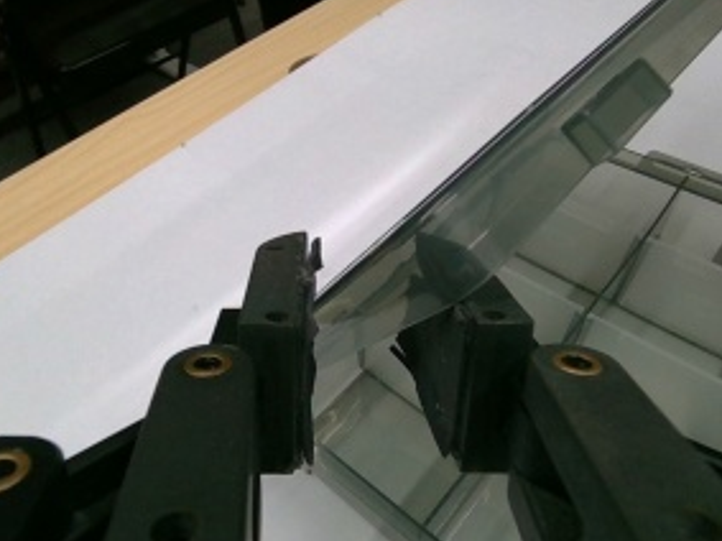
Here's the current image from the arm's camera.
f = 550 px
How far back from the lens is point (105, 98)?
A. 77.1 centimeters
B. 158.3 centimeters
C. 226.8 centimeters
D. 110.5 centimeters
B
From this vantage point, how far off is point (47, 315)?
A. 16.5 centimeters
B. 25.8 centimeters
B
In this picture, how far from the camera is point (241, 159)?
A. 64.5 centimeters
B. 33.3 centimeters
B
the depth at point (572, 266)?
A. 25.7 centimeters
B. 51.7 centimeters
A
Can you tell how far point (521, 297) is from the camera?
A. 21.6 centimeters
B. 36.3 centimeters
A
